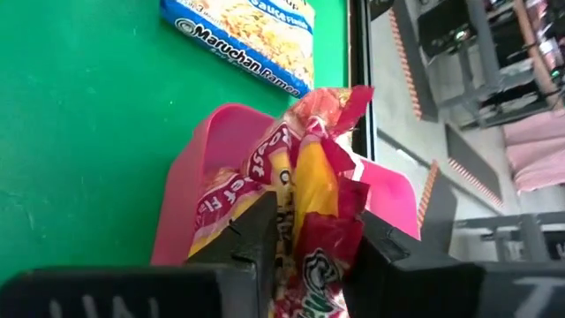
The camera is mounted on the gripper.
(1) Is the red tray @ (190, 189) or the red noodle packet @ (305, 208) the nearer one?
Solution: red noodle packet
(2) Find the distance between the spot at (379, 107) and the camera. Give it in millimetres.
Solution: 2020
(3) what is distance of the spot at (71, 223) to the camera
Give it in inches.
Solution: 5.6
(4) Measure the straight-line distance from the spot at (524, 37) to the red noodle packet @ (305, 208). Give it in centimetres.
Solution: 313.5
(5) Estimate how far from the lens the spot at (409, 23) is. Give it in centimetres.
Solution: 281.1
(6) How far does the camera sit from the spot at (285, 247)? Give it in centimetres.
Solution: 9.1
